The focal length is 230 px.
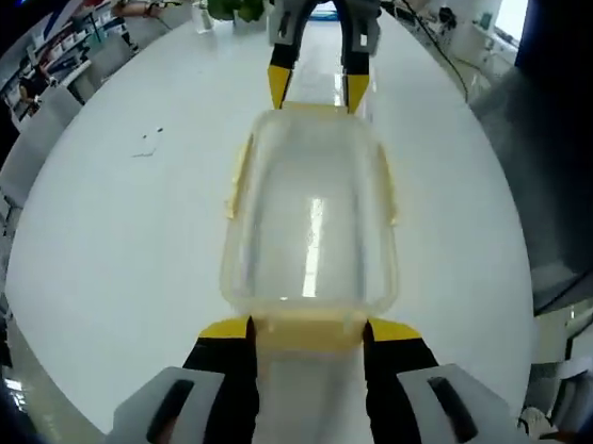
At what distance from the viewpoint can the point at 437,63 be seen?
42.2 cm

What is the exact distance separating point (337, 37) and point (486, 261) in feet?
2.102

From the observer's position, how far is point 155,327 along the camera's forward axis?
0.604 feet

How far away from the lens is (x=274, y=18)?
13.2 centimetres

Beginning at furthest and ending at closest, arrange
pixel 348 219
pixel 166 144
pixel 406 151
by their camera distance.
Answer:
pixel 166 144 → pixel 406 151 → pixel 348 219

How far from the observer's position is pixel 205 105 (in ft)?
1.077

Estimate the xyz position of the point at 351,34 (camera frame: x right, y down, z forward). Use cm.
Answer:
(4.5, -16.1, 14.0)

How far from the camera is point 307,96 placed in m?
0.323

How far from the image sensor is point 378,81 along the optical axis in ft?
1.143

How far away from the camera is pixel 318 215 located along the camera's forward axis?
214 millimetres

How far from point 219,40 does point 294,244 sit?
0.701 metres

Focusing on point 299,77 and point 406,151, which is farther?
point 299,77

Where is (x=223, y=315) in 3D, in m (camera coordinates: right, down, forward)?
(-0.069, 0.088, 0.191)

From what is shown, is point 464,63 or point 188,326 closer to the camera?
point 188,326

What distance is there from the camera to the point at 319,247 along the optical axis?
0.663 ft

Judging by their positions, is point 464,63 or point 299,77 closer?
point 299,77

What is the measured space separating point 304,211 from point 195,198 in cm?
13.1

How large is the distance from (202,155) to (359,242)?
0.226 meters

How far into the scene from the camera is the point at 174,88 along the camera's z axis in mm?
375

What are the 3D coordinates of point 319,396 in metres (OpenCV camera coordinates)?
(0.018, 0.156, 0.156)

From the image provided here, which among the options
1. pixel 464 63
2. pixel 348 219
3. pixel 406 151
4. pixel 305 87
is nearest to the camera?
pixel 348 219

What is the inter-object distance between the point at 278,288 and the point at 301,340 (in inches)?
3.22

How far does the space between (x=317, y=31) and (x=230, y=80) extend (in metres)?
0.380
